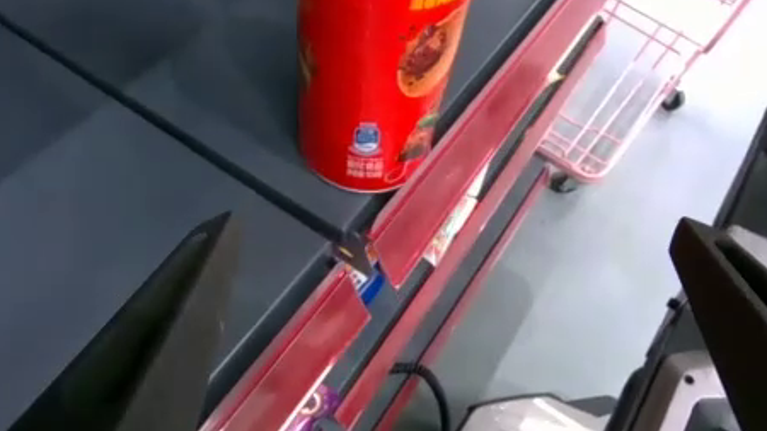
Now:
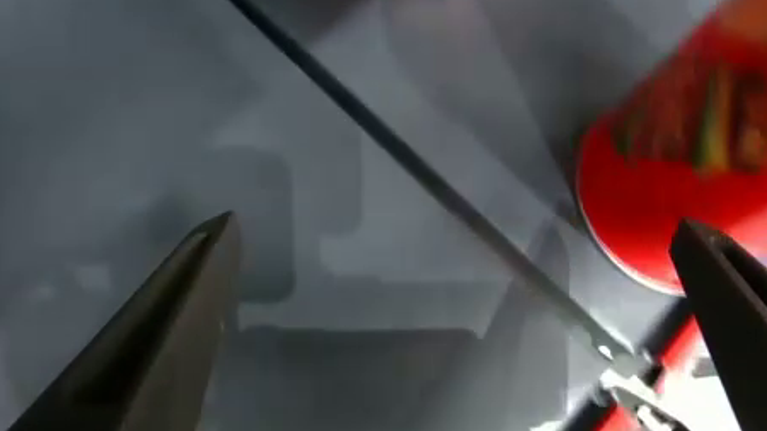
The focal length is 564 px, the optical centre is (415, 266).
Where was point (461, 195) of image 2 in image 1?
[222, 156]
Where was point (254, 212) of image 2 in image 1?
[83, 178]
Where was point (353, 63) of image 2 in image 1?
[149, 94]
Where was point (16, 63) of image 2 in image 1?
out of view
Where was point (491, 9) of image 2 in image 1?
[239, 59]
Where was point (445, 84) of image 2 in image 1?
[210, 99]
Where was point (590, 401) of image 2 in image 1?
[317, 261]
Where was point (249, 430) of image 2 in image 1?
[79, 298]
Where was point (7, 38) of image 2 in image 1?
out of view
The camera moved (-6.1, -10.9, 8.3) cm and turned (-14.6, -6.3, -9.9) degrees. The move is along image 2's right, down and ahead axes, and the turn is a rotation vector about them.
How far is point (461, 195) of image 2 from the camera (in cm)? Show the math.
Same point in image 1: (222, 156)
Lens distortion: small
Without the rotation = (222, 156) rotated by (14.6, 6.3, 9.9) degrees = (310, -28)
Shift in y = -28 - 195 = -223 px
Pixels from centre = -28 - 266 = -294 px
Depth = (focal length * move down - pixels from centre * move ahead) / shift = (564 * (-10.9) - (-294) * 8.3) / (-223) = (-6147.6 - (-2440.2)) / (-223) = -3707.4 / (-223) = 16.6 cm
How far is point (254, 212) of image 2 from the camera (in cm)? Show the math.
Same point in image 1: (83, 178)
Lens distortion: small
Without the rotation = (83, 178) rotated by (14.6, 6.3, 9.9) degrees = (170, -23)
Shift in y = -23 - 212 = -235 px
Pixels from centre = -23 - 266 = -289 px
Depth = (focal length * move down - pixels from centre * move ahead) / shift = (564 * (-10.9) - (-289) * 8.3) / (-235) = (-6147.6 - (-2398.7)) / (-235) = -3748.9 / (-235) = 16.0 cm
